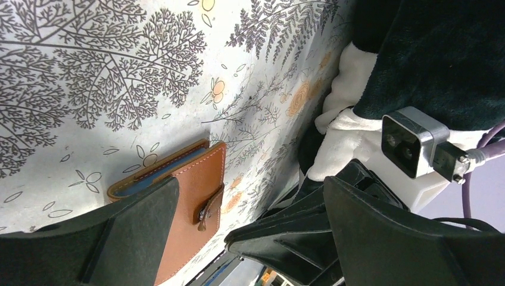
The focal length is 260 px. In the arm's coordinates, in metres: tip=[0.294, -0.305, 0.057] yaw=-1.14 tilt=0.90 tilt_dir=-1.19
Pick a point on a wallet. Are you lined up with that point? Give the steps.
Wallet: pixel (193, 165)
Where the gripper would land, going straight down: (191, 137)
Error right in the image ≈ -0.013 m
Error up in the image ≈ -0.004 m
Image right, in the arm's axes = (cos(yaw), sin(yaw)) = (cos(-1.14), sin(-1.14)) = (0.418, -0.909)
Image up, in the arm's axes = (-sin(yaw), cos(yaw)) = (0.909, 0.418)
Move = error right × image right + error up × image up = -0.013 × (0.418, -0.909) + (-0.004) × (0.909, 0.418) = (-0.009, 0.010) m
Target = tip + move = (0.294, -0.305) + (-0.009, 0.010) = (0.285, -0.295) m
Distance to move = √((-0.009)² + 0.010²) = 0.013 m
Lined up (within 0.02 m)? 0.013 < 0.02, so yes
